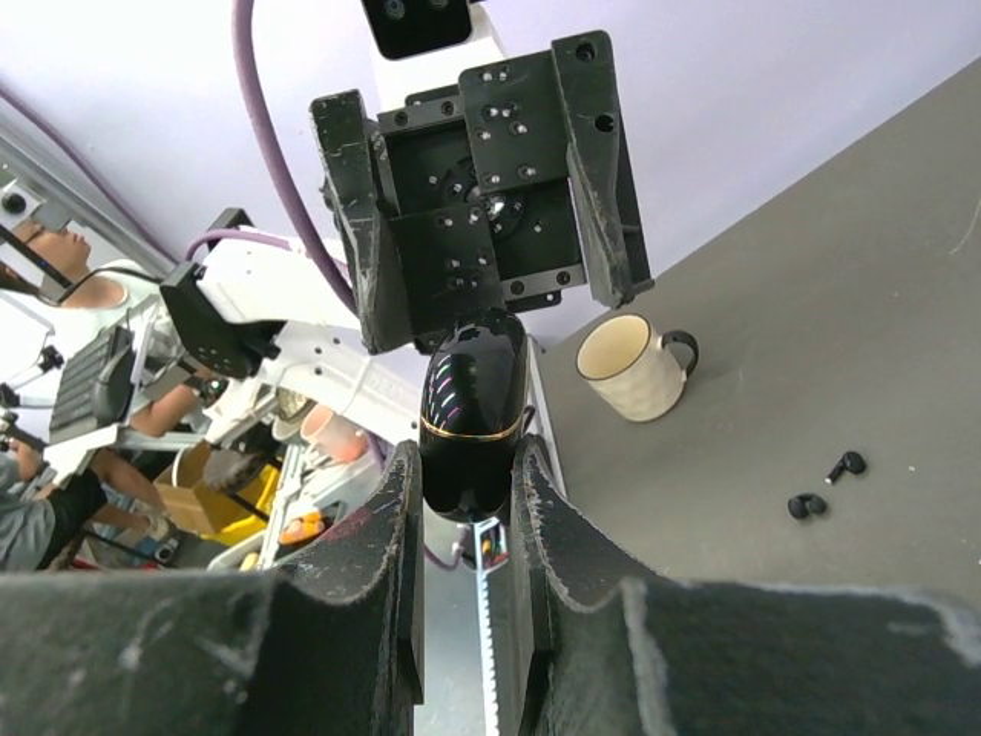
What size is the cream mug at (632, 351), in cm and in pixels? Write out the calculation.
True size ~ 11.0 cm
Endpoints: (604, 324), (678, 397)
Apparent size = sqrt((678 - 604)**2 + (397 - 324)**2) = 104 px
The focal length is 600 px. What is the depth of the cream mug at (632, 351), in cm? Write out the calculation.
Depth = focal length * true size / apparent size = 600 * 11.0 / 104 = 63.5 cm
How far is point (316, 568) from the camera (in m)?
0.07
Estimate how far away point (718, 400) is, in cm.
60.7
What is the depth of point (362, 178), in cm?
21.6
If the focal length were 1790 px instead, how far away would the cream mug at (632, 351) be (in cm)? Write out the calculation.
Depth = focal length * true size / apparent size = 1790 * 11.0 / 104 = 189.3 cm
